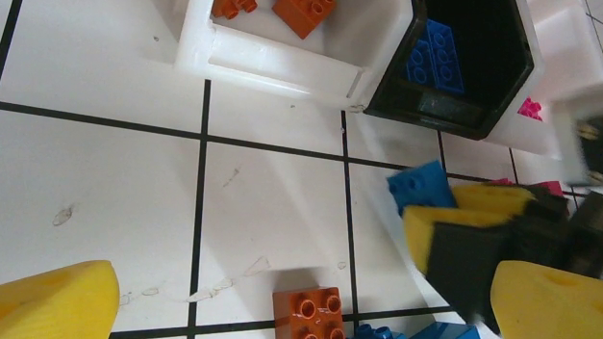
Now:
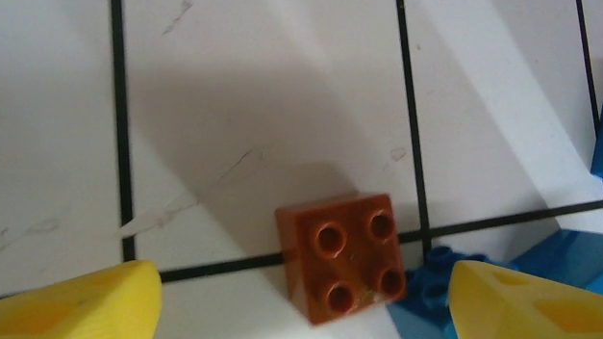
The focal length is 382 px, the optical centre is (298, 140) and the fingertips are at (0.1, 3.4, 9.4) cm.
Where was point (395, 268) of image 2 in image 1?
[340, 329]
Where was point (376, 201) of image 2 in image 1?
[331, 290]
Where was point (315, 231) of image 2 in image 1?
[301, 303]
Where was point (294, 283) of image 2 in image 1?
out of view
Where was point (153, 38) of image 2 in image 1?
[217, 189]
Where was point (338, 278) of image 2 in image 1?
[310, 332]
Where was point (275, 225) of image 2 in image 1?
[272, 303]
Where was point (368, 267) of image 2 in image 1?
[325, 328]
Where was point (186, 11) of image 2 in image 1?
[235, 174]
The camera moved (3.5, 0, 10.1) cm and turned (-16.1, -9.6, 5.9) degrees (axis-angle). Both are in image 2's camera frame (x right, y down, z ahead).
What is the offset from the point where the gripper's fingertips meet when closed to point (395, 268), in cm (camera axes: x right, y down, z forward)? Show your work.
In image 1: (340, 329)
Lens distortion: small
With the camera's turn undone = (340, 329) rotated by (16.1, 9.6, -5.9) degrees = (413, 205)
Disparity in y = 205 - 268 = -63 px
Pixels from centre = 205 - 140 = 65 px
Depth = (focal length * move down - pixels from centre * move ahead) / disparity = (382 * 0 - 65 * 10.1) / (-63) = (0 - 656.5) / (-63) = -656.5 / (-63) = 10.4 cm
Right of the camera = (x - centre x) * depth / focal length = (395 - 298) * 10.4 / 382 = 2.6 cm
Down from the camera = (y - centre y) * depth / focal length = (268 - 140) * 10.4 / 382 = 3.5 cm
Offset = (right, down, depth) - fingertips = (2.6, 3.5, 10.4) - (0.1, 3.4, 9.4) = (2.5, 0.1, 1.0) cm
Would closing now pinch that exact spot? maybe
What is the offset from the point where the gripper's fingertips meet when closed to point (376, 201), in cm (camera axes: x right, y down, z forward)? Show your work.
In image 1: (331, 290)
Lens distortion: small
With the camera's turn undone = (331, 290) rotated by (16.1, 9.6, -5.9) degrees = (402, 171)
Disparity in y = 171 - 201 = -30 px
Pixels from centre = 171 - 140 = 31 px
Depth = (focal length * move down - pixels from centre * move ahead) / disparity = (382 * 0 - 31 * 10.1) / (-30) = (0 - 313.1) / (-30) = -313.1 / (-30) = 10.4 cm
Right of the camera = (x - centre x) * depth / focal length = (376 - 298) * 10.4 / 382 = 2.1 cm
Down from the camera = (y - centre y) * depth / focal length = (201 - 140) * 10.4 / 382 = 1.7 cm
Offset = (right, down, depth) - fingertips = (2.1, 1.7, 10.4) - (0.1, 3.4, 9.4) = (2.0, -1.7, 1.0) cm
Would closing now pinch that exact spot? no
